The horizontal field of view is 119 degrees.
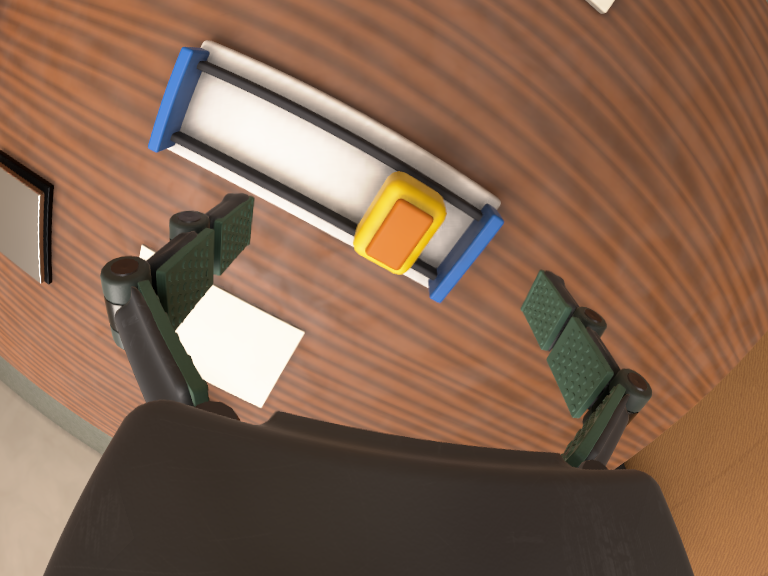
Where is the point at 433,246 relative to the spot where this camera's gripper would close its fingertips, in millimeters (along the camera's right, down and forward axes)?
(29, -14, 92)

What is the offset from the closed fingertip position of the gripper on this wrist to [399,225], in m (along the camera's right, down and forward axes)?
(0.002, -0.019, 0.033)

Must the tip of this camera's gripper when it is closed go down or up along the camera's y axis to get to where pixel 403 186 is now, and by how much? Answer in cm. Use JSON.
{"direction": "up", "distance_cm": 4.1}

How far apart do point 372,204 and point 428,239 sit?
0.040 metres

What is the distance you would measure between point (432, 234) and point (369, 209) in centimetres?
4.1

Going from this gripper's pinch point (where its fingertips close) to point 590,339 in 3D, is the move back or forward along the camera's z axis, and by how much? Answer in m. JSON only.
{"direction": "back", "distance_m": 0.046}

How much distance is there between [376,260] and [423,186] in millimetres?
53

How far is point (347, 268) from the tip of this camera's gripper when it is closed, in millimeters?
121

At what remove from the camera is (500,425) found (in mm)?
380

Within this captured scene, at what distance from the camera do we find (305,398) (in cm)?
36.8

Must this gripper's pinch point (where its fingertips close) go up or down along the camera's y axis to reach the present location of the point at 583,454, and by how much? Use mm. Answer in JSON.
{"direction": "down", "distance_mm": 56}

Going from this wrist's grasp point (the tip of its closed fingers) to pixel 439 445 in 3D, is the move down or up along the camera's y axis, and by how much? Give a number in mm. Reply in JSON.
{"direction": "down", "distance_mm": 41}

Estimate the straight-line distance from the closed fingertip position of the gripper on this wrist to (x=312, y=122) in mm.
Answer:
106

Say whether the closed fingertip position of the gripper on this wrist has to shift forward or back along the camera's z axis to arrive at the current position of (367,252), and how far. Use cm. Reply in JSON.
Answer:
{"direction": "forward", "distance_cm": 4.3}

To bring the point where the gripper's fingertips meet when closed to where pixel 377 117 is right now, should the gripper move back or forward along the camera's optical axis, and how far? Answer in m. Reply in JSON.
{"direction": "forward", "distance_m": 0.055}

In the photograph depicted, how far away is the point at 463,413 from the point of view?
1.213 ft

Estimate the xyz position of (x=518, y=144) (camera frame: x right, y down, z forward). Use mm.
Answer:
(92, -98, 228)

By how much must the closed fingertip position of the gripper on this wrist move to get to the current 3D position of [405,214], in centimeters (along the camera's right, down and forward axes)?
(0.6, -2.5, 2.9)

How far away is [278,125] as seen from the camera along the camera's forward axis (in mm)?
220

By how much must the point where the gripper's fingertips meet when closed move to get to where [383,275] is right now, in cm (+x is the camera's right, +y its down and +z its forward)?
(-0.6, 0.6, 11.8)
